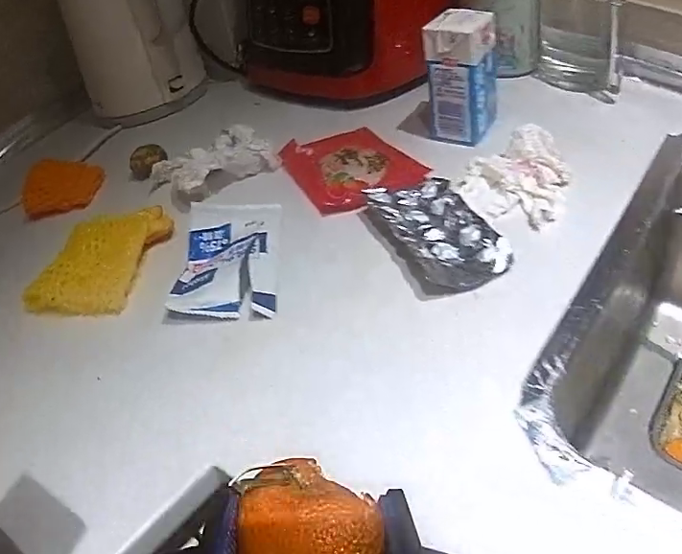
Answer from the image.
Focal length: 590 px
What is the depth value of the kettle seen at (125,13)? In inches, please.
22.6in

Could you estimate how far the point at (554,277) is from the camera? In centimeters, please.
36.1cm

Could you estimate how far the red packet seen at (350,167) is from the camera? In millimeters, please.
484mm

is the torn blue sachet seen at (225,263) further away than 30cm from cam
Yep

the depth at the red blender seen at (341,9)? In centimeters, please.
52.5cm

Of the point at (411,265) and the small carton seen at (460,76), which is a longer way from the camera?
The small carton seen at (460,76)

